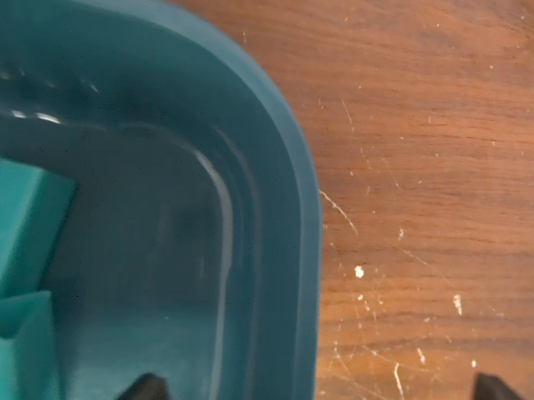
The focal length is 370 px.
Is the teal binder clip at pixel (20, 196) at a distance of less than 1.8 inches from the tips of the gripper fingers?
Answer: No.
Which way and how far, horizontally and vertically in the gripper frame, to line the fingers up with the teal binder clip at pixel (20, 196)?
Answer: Left by 3.5 inches and up by 1.2 inches.
